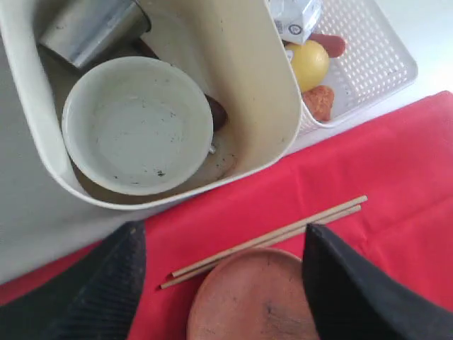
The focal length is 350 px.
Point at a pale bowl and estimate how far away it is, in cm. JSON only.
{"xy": [138, 124], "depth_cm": 35.5}
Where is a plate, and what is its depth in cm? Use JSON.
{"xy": [255, 301], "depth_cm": 35.1}
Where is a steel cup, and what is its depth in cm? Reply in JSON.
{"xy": [93, 29], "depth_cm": 30.9}
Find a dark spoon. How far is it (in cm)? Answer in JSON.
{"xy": [217, 114], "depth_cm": 37.0}
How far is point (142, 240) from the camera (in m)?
0.111
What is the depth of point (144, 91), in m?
0.351
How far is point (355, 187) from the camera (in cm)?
41.2
